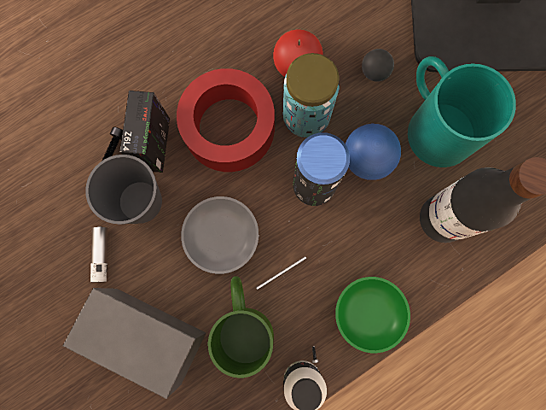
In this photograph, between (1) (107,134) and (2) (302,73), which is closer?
(2) (302,73)

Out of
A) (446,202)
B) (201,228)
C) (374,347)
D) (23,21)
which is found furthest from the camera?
(23,21)

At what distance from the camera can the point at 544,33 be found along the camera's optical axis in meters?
0.66

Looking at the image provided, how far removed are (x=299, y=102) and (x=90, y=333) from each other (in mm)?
324

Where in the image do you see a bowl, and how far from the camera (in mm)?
(373, 314), 607 mm

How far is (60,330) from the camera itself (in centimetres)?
61.1

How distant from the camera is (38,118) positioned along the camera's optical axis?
656 millimetres

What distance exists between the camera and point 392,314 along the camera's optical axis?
0.60m

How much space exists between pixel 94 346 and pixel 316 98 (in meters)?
0.34

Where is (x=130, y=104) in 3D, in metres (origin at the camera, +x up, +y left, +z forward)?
(0.111, 0.157, 0.566)

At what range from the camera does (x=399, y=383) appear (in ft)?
3.99

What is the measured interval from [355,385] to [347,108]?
794 mm

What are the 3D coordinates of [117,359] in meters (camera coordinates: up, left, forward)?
(-0.158, 0.159, 0.525)

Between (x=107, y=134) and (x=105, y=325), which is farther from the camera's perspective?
(x=107, y=134)

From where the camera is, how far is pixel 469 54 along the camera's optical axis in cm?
65.5

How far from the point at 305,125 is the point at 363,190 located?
0.363 feet

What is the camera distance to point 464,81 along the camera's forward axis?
22.86 inches

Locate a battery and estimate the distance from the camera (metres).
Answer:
[99, 254], 0.608 metres

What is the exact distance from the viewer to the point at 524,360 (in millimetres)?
1223
